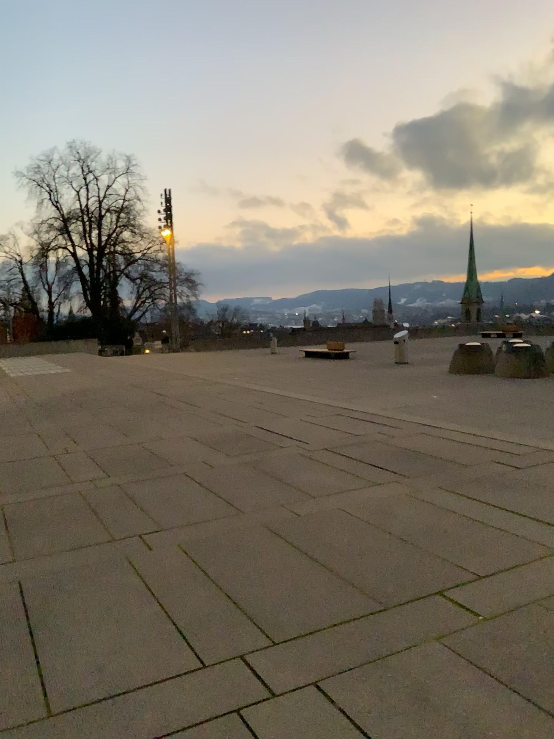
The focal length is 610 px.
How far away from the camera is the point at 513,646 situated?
3.12m

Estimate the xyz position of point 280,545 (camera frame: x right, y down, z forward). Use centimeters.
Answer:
(3, 138, 461)

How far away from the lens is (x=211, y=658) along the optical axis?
3.15m

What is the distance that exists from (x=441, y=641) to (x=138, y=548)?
242 cm

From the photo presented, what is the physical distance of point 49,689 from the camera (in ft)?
9.59

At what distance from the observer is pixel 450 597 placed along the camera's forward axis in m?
3.67

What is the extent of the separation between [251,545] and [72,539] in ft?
4.79

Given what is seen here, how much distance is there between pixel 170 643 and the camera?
10.9 ft

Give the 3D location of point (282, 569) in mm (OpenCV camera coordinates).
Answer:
(48, 1418, 4203)

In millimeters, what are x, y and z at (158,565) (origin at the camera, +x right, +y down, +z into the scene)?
(-832, 1452, 4363)

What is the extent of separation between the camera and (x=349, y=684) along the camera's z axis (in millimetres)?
2875

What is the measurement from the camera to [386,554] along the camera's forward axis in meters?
4.33

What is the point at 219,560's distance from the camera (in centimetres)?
441

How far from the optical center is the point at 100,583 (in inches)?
162
